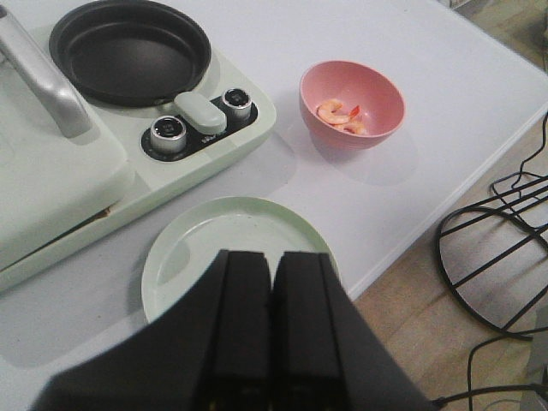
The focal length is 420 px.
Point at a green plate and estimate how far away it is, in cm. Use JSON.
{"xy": [231, 223], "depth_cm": 44.1}
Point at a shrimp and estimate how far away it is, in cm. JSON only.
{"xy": [330, 106], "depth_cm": 56.1}
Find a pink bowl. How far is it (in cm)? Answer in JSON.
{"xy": [353, 83], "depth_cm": 56.9}
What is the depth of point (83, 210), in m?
0.331
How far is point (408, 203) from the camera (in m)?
0.513
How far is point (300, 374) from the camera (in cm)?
7.0
